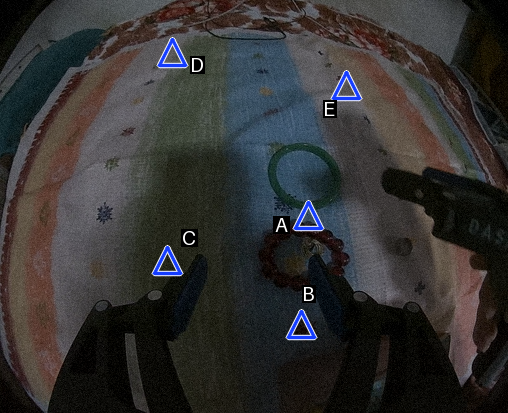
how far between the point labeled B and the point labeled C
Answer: Roughly 124 millimetres in a straight line.
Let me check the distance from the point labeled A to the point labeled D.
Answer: Best guess: 412 millimetres.
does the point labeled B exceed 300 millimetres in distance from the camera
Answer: Nope.
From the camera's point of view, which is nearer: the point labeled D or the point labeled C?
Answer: The point labeled C is in front.
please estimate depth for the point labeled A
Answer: 176 millimetres from the camera.
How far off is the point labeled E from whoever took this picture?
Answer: 261 millimetres, roughly.
